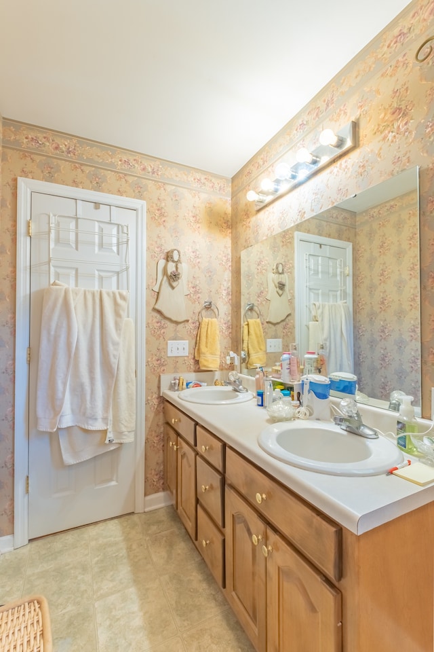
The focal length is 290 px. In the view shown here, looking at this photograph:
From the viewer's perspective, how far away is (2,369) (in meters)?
1.62

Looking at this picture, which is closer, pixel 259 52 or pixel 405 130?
pixel 405 130

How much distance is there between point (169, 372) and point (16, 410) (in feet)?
2.98

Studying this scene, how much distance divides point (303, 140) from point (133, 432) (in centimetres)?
200

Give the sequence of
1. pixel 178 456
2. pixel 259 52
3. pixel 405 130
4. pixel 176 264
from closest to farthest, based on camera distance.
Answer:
pixel 405 130 < pixel 259 52 < pixel 178 456 < pixel 176 264

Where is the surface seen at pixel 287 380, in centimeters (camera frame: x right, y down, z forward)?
(38, 29, 154)

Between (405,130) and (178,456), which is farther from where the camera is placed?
(178,456)

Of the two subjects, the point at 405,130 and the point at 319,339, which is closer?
the point at 405,130

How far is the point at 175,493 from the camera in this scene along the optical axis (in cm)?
177

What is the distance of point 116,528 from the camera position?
5.85ft

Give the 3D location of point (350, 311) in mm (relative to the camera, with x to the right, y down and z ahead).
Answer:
(603, -66, 1300)

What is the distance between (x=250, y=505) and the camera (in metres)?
1.01

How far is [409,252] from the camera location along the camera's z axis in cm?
108

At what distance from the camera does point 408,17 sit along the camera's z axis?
1062 mm

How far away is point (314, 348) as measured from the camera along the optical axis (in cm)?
148

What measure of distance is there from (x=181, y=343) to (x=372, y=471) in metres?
1.48

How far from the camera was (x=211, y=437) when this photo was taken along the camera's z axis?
129 cm

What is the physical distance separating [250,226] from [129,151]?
958mm

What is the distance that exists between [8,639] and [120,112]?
7.22 feet

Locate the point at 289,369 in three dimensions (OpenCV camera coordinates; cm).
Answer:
(39, 23, 154)

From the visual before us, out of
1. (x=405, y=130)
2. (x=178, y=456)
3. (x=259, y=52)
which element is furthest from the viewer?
(x=178, y=456)

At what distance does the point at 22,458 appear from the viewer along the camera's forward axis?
1646 mm

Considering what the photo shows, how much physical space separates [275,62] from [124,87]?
74 centimetres
